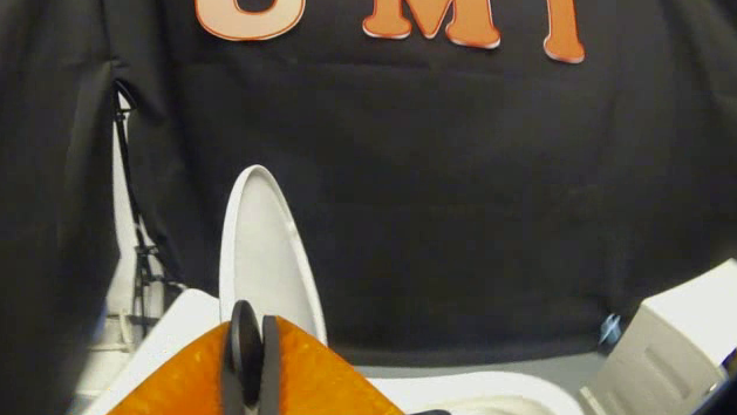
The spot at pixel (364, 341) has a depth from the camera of 135 cm.
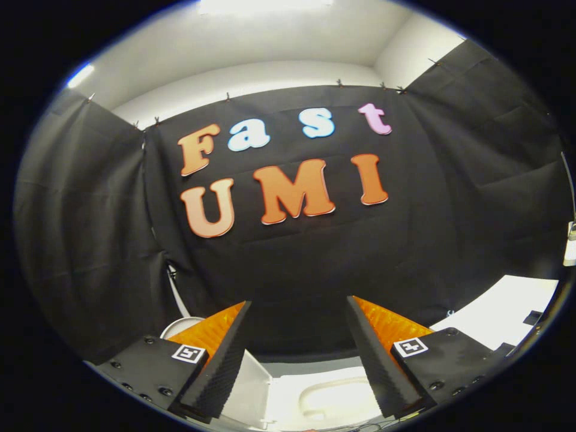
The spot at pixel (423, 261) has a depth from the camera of 96 cm.
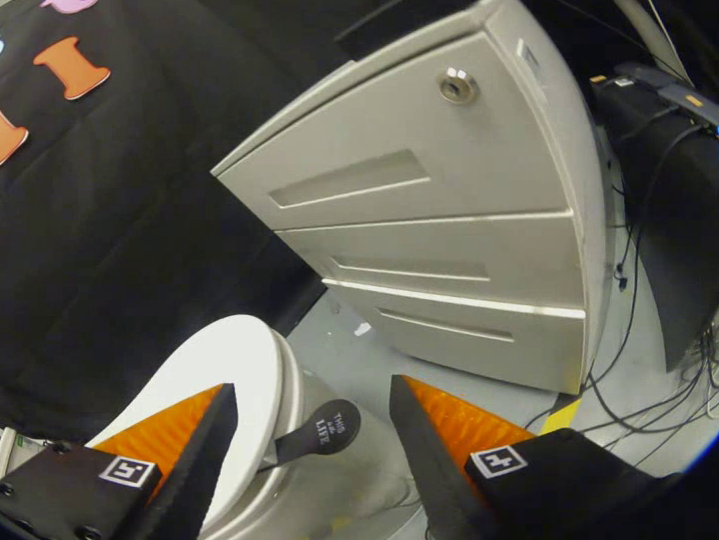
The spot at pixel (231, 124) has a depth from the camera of 90 cm.
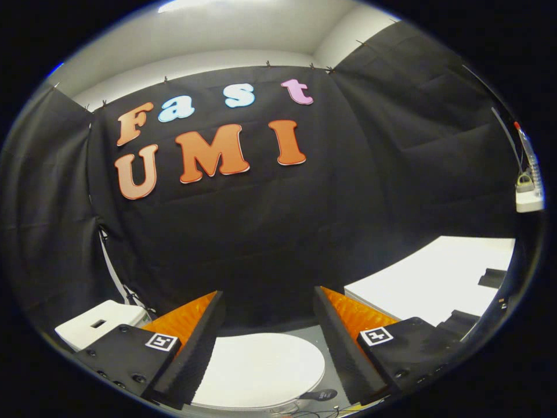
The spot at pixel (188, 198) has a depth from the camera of 94 cm.
